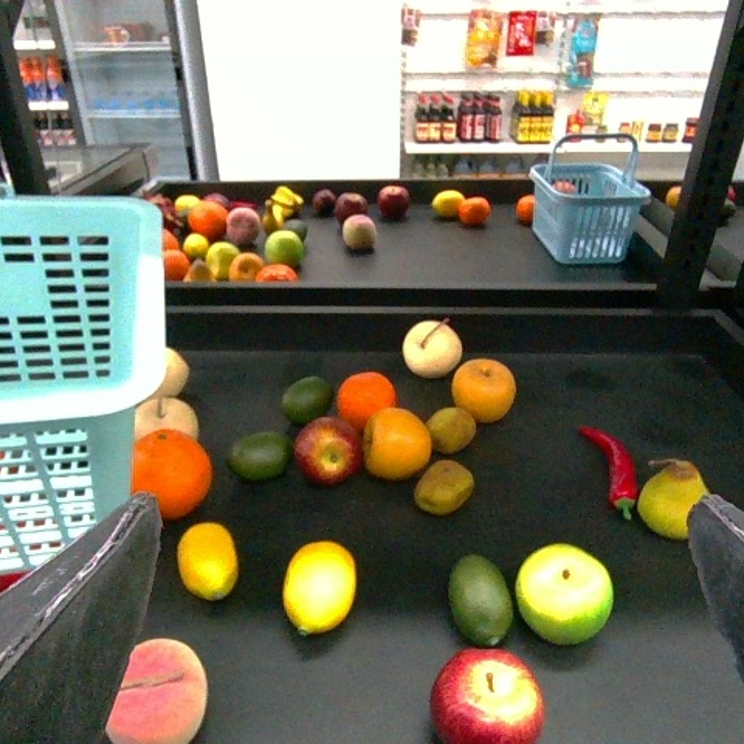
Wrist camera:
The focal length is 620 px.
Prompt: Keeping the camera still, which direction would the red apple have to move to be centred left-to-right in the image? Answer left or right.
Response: left

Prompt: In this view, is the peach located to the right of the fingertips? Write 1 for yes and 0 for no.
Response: 0

